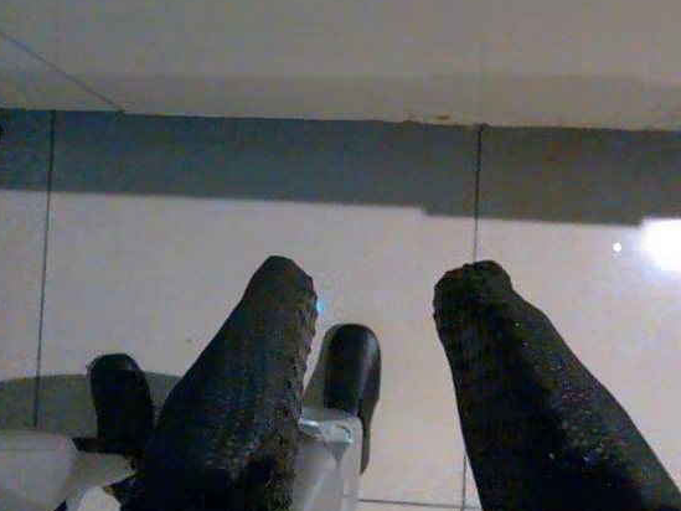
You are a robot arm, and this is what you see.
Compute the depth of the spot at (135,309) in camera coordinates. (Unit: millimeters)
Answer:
657
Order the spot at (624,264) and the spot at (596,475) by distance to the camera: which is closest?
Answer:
spot at (596,475)
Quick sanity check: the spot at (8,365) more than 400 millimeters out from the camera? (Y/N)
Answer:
Y.
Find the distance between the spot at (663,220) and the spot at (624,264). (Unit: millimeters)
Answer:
72
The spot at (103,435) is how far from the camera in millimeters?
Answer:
604
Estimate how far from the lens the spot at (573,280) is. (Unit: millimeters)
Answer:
615
